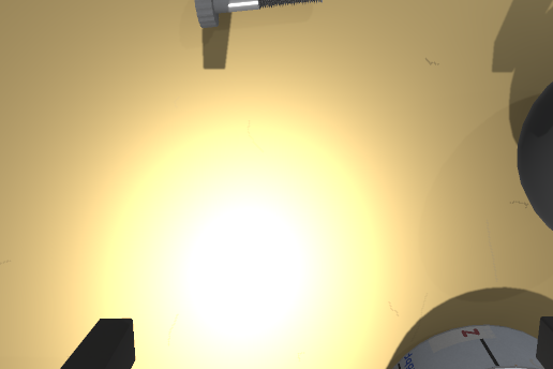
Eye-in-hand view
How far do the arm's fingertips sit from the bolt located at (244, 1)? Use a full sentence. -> Distance from the claw tips to the bolt located at (244, 1) is estimated at 11.2 centimetres.
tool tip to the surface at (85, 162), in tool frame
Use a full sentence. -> To touch the surface at (85, 162), the robot must shift its gripper 8.7 centimetres to the left, 1.8 centimetres up and 9.2 centimetres forward.
